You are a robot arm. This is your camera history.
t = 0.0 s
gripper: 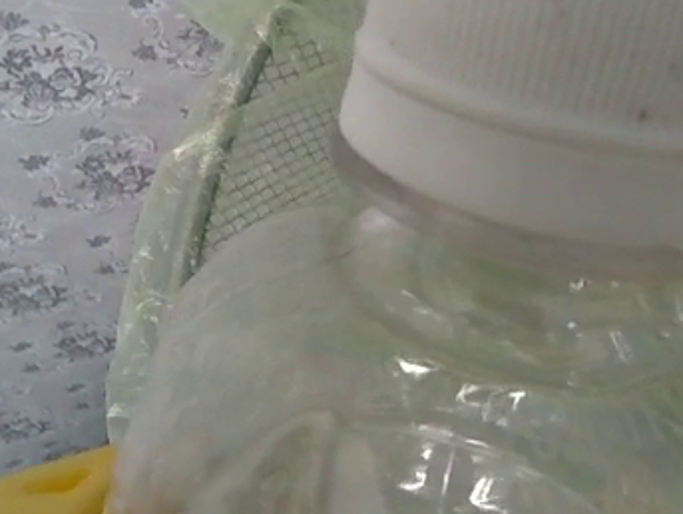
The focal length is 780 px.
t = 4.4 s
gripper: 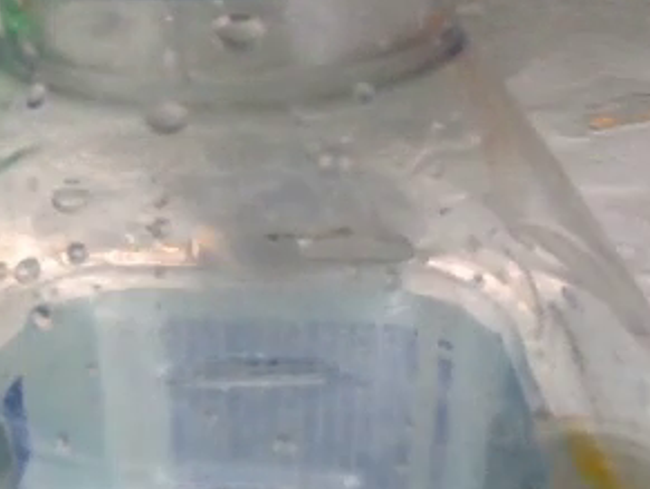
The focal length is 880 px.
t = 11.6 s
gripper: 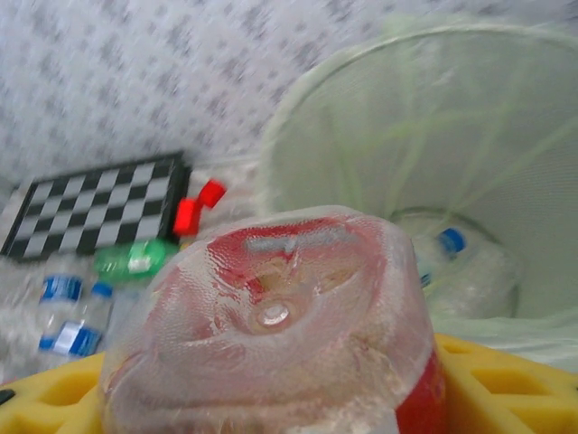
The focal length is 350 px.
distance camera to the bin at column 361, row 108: 344 mm.
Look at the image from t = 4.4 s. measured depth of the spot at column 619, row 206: 149 mm.
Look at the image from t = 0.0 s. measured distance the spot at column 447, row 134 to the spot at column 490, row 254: 12 mm.
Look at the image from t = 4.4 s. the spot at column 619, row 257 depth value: 153 mm.
